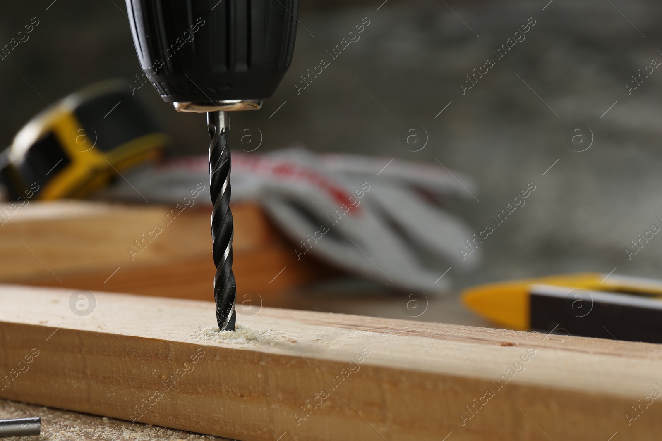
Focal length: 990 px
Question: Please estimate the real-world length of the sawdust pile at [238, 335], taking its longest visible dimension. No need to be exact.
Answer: 2 cm.

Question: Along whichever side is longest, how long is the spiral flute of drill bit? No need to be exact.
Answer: 5 cm.

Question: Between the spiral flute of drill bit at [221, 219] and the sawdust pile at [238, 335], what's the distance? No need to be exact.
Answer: 3 cm.

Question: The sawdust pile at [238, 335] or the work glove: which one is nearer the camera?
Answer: The sawdust pile.

